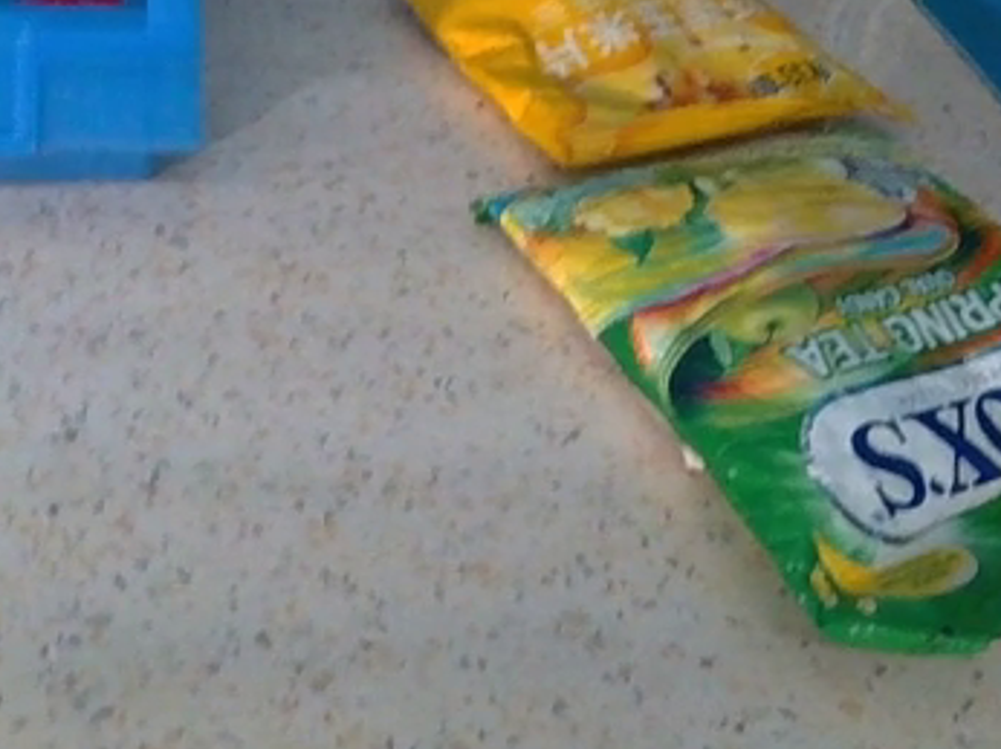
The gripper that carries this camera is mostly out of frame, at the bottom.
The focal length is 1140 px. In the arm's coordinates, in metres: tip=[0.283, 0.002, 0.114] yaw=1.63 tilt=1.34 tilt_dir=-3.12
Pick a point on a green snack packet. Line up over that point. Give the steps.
Green snack packet: at (927, 417)
Going straight down, the gripper lands: below the picture
Offset right in the picture ≈ 0.112 m
Offset up in the picture ≈ 0.123 m
Picture right, in the arm's axes = (cos(yaw), sin(yaw)) = (cos(1.63), sin(1.63)) = (-0.059, 0.998)
Picture up, in the arm's axes = (-sin(yaw), cos(yaw)) = (-0.998, -0.059)
Move = offset right × picture right + offset up × picture up = 0.112 × (-0.059, 0.998) + 0.123 × (-0.998, -0.059) = (-0.129, 0.105) m
Goal = tip + move = (0.283, 0.002) + (-0.129, 0.105) = (0.154, 0.107) m
Distance to move = √((-0.129)² + 0.105²) = 0.166 m
Lined up already (within 0.02 m)? 0.166 ≥ 0.02, so no
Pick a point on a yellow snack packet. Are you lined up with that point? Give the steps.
Yellow snack packet: at (606, 36)
Going straight down, the gripper lands: below the picture
Offset right in the picture ≈ 0.059 m
Offset up in the picture ≈ 0.289 m
Picture right, in the arm's axes = (cos(yaw), sin(yaw)) = (cos(1.63), sin(1.63)) = (-0.059, 0.998)
Picture up, in the arm's axes = (-sin(yaw), cos(yaw)) = (-0.998, -0.059)
Move = offset right × picture right + offset up × picture up = 0.059 × (-0.059, 0.998) + 0.289 × (-0.998, -0.059) = (-0.292, 0.042) m
Goal = tip + move = (0.283, 0.002) + (-0.292, 0.042) = (-0.009, 0.044) m
Distance to move = √((-0.292)² + 0.042²) = 0.295 m
Lined up (within 0.02 m)? 0.295 ≥ 0.02, so no
